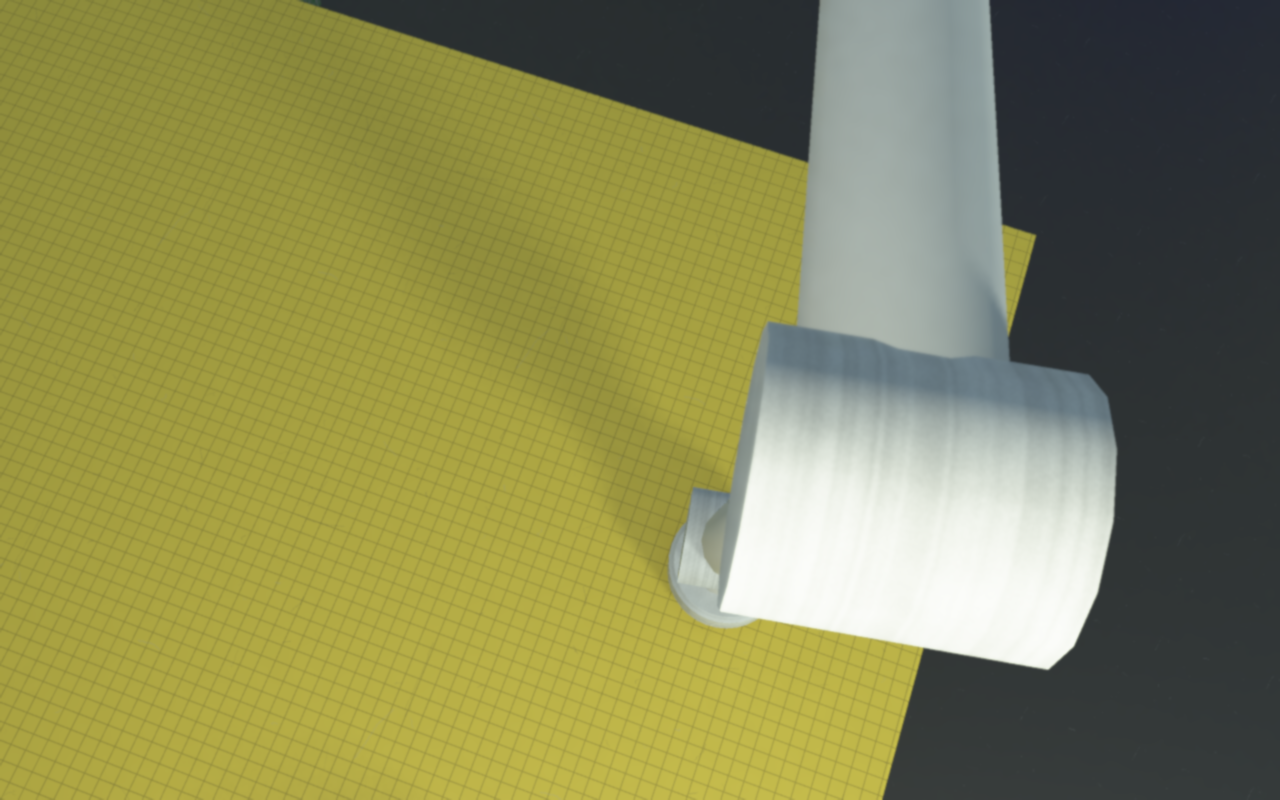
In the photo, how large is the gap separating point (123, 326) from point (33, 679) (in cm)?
29.3

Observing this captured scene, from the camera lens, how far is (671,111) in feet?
6.110

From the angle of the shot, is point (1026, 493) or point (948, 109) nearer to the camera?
point (1026, 493)

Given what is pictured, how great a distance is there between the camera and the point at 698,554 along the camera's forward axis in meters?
0.814

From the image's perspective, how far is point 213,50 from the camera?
1092 mm

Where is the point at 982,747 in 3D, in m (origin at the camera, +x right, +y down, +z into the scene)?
(0.450, 0.456, 1.560)

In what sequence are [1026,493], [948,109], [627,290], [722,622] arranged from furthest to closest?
[627,290] > [722,622] > [948,109] > [1026,493]

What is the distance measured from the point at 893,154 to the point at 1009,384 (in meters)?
0.079

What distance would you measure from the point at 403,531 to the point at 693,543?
26.4 centimetres

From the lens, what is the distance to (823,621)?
0.877ft

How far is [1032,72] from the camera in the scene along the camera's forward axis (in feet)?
6.228

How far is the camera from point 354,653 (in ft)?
3.015

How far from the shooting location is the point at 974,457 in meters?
0.249

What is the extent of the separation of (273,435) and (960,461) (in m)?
0.813

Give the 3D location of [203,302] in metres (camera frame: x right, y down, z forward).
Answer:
(-0.371, -0.083, 1.011)

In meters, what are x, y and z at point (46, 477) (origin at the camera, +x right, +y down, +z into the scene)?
(-0.479, 0.063, 0.959)

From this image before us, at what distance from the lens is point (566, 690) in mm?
913

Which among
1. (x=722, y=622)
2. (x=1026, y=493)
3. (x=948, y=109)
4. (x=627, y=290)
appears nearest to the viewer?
(x=1026, y=493)

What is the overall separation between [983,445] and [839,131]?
115 millimetres

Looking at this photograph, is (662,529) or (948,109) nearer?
(948,109)

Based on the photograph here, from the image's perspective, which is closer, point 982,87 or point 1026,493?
point 1026,493

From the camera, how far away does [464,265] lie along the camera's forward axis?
1.027m

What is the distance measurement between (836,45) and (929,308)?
111 millimetres
